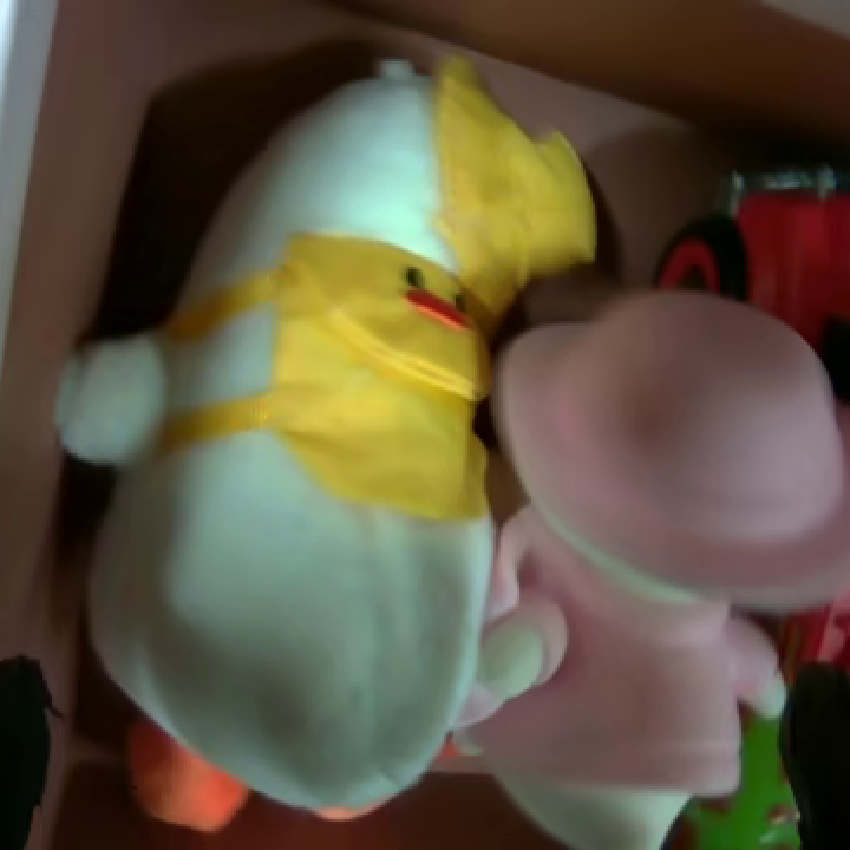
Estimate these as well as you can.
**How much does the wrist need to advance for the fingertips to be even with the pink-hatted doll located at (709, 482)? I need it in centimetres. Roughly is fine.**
3

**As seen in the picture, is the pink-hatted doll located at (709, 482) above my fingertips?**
yes

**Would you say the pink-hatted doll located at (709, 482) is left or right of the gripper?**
right

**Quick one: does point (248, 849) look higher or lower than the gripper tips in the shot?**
lower

